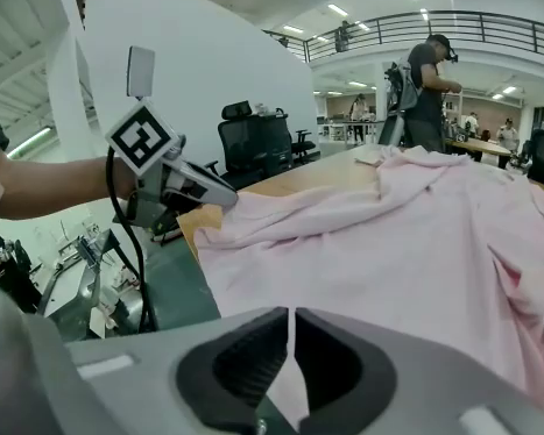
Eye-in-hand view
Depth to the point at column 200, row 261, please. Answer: around 26 cm
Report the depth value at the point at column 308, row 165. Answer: around 62 cm
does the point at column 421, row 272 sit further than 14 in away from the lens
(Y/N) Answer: N
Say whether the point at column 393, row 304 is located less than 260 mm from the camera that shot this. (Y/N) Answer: Y
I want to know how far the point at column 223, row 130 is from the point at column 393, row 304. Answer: around 214 cm
